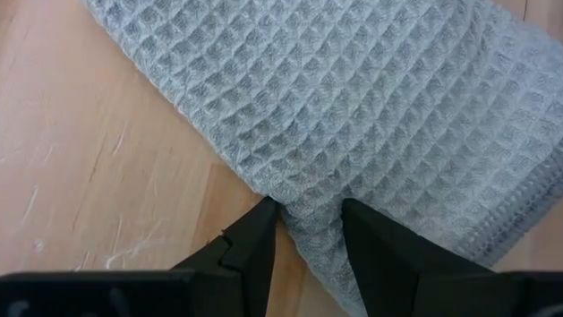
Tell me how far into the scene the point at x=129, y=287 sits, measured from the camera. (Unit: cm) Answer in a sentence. In this image, the depth of the point at x=129, y=287 is roughly 3 cm.
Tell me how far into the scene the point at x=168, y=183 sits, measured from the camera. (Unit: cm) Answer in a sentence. In this image, the depth of the point at x=168, y=183 is roughly 10 cm.
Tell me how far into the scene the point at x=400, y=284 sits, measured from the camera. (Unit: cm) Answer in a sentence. In this image, the depth of the point at x=400, y=284 is roughly 6 cm.
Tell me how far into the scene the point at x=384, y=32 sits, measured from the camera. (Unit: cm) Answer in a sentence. In this image, the depth of the point at x=384, y=32 is roughly 11 cm.
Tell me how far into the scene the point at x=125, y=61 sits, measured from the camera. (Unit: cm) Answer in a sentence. In this image, the depth of the point at x=125, y=61 is roughly 11 cm.
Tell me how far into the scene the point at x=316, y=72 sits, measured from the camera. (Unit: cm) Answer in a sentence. In this image, the depth of the point at x=316, y=72 is roughly 10 cm.
